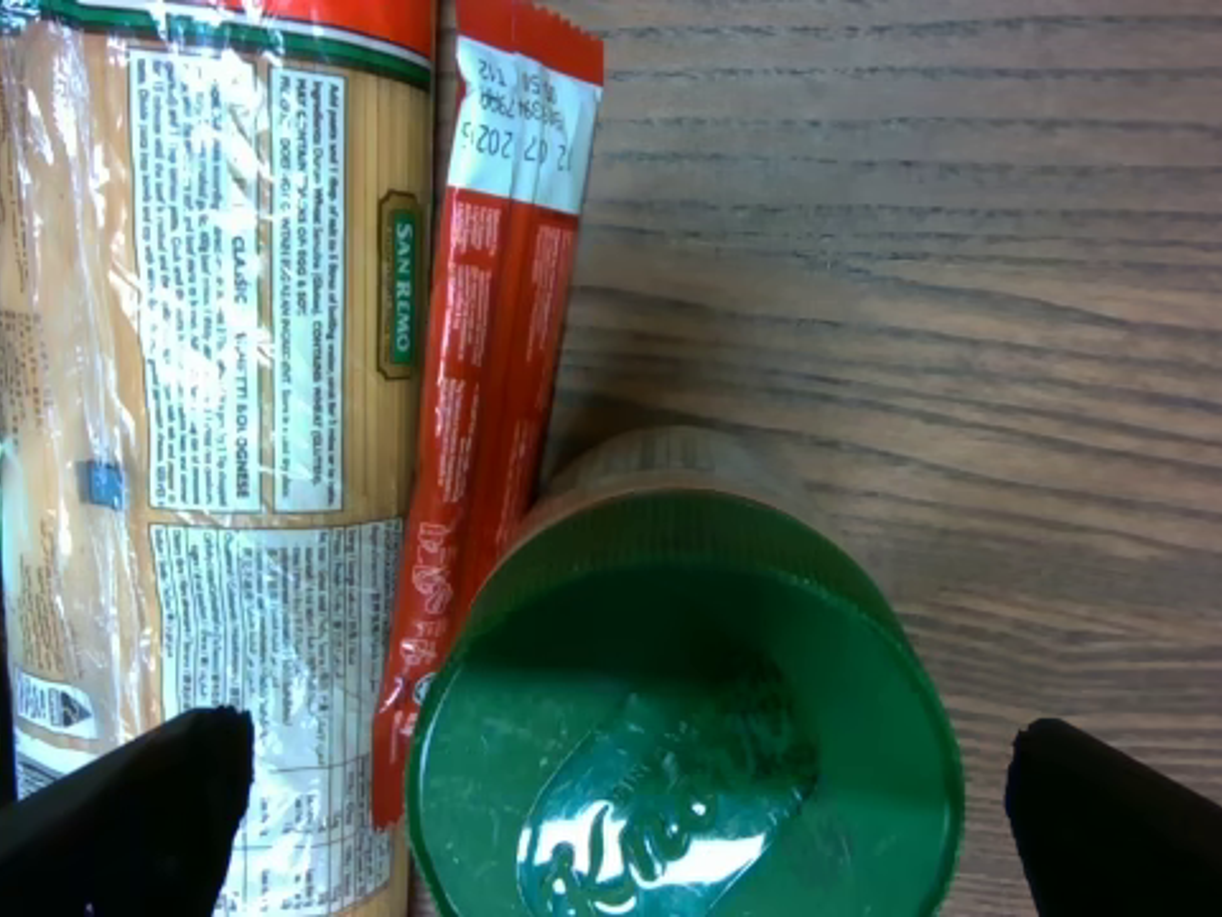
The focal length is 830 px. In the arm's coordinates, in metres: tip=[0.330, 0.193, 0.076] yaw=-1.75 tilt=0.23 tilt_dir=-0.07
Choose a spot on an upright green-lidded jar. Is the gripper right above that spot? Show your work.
Upright green-lidded jar: at (686, 689)
Where the gripper would land: (624, 758)
Gap right in the picture ≈ 0.006 m
Gap up in the picture ≈ 0.009 m
Picture right, in the arm's axes = (cos(yaw), sin(yaw)) = (cos(-1.75), sin(-1.75)) = (-0.178, -0.984)
Picture up, in the arm's axes = (-sin(yaw), cos(yaw)) = (0.984, -0.178)
Move = gap right × picture right + gap up × picture up = 0.006 × (-0.178, -0.984) + 0.009 × (0.984, -0.178) = (0.008, -0.008) m
Goal = tip + move = (0.330, 0.193) + (0.008, -0.008) = (0.338, 0.185) m
Distance to move = √(0.008² + (-0.008)²) = 0.011 m
Lined up (within 0.02 m)? 0.011 < 0.02, so yes
